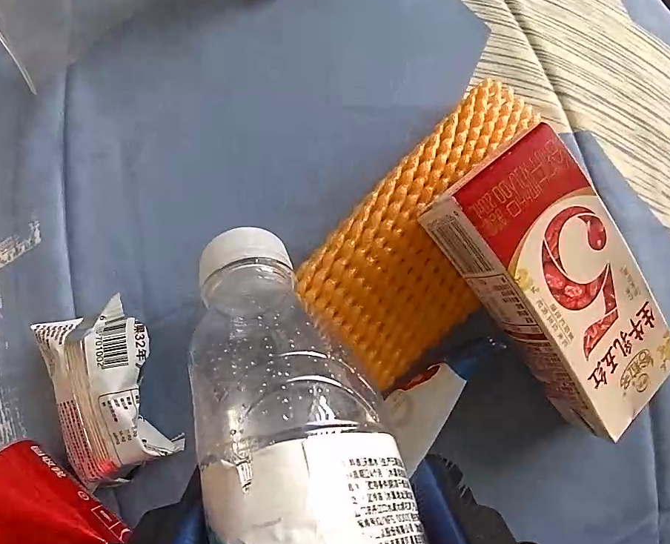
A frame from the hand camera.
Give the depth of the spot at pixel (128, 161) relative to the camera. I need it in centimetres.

22.1 cm.

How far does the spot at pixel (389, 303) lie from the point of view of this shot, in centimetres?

17.5 cm.

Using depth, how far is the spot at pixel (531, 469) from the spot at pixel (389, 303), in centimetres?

10.3 cm.

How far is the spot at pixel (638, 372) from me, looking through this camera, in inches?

6.0 in.

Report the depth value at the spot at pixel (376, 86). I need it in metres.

0.225 m.

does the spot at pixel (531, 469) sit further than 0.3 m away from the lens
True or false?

False.

